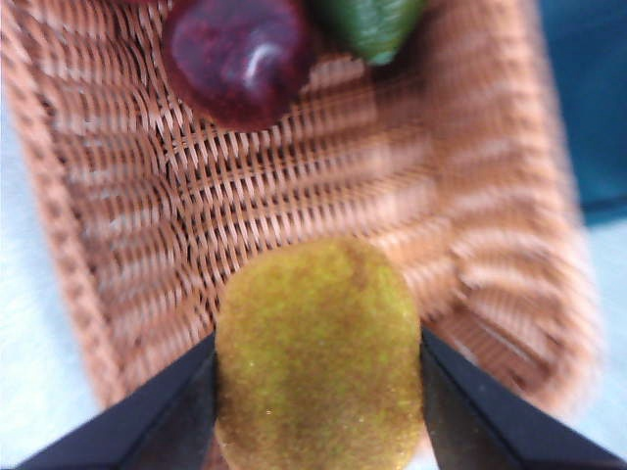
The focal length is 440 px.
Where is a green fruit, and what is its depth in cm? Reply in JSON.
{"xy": [372, 23], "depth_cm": 18.0}
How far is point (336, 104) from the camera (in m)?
0.223
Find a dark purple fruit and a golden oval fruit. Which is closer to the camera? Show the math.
Dark purple fruit: at (240, 59), depth: about 16.8 cm
Golden oval fruit: at (318, 353), depth: about 9.9 cm
Comparison: 9.9 < 16.8
Closer: golden oval fruit
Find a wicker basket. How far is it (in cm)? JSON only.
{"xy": [295, 196], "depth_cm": 22.9}
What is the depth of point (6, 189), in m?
0.243
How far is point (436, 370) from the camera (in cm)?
10.0
